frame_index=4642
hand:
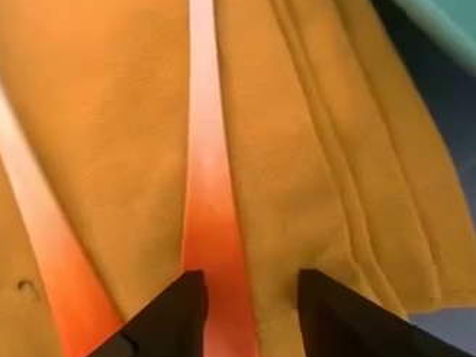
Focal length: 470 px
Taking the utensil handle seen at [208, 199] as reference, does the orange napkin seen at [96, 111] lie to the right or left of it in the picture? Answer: Left
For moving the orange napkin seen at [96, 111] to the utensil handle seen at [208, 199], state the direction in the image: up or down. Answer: Down
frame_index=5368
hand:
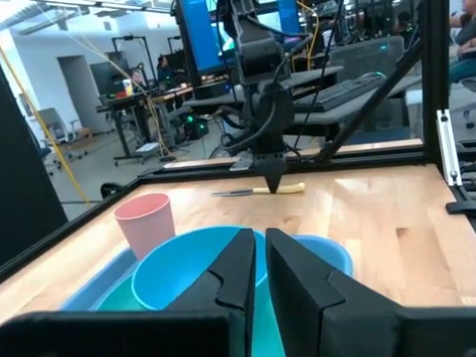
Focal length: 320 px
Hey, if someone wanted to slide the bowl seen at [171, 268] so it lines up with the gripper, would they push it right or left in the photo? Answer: Right
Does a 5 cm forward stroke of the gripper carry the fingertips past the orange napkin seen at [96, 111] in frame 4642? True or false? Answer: True
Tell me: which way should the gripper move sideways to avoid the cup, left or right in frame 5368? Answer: Right
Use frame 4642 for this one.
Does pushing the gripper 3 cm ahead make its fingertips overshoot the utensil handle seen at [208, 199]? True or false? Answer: True
